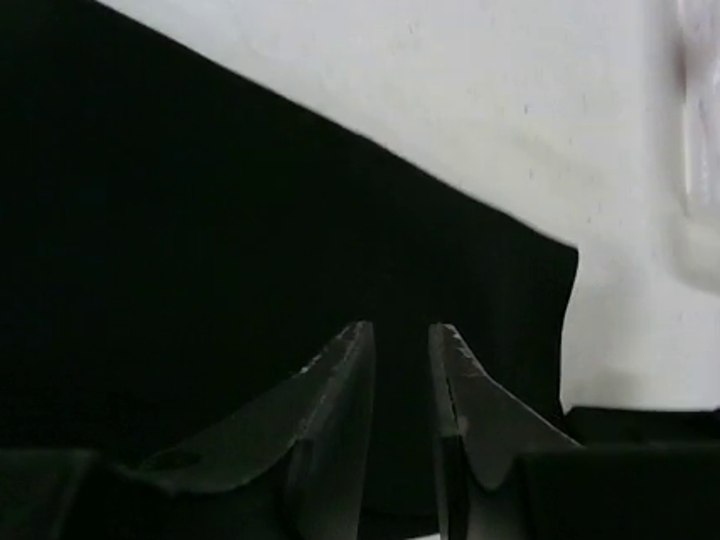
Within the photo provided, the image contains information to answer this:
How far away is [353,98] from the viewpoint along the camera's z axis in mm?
296

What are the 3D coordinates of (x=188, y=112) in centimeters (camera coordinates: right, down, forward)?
(-6.0, -5.6, 23.8)

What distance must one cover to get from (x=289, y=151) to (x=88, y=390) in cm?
11.6

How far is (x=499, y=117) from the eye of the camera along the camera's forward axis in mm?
372

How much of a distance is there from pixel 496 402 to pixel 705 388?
21.88 inches

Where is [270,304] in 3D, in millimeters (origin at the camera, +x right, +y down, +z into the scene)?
(-33, 13, 254)

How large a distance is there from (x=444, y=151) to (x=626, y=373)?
0.236 metres

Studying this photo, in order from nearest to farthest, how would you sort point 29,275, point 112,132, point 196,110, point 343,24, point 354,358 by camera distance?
1. point 354,358
2. point 29,275
3. point 112,132
4. point 196,110
5. point 343,24

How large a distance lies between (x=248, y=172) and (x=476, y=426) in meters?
0.187

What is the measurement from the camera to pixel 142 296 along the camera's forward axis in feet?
0.725

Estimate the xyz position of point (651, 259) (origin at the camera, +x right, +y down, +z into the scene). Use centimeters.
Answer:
(22.9, -0.9, 49.8)

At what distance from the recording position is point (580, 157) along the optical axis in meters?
0.434

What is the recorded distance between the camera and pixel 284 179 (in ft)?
0.864

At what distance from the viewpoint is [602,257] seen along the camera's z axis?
0.446m

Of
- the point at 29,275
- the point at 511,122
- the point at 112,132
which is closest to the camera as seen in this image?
the point at 29,275

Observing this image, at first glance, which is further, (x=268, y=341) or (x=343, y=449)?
(x=268, y=341)

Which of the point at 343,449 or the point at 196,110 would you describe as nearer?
the point at 343,449

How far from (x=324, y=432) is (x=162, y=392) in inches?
5.95

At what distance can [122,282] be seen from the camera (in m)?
0.217

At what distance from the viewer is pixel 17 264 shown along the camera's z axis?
197mm

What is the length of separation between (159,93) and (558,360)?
277mm

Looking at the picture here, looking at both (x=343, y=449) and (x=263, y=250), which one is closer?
(x=343, y=449)

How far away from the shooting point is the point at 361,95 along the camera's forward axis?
0.300m
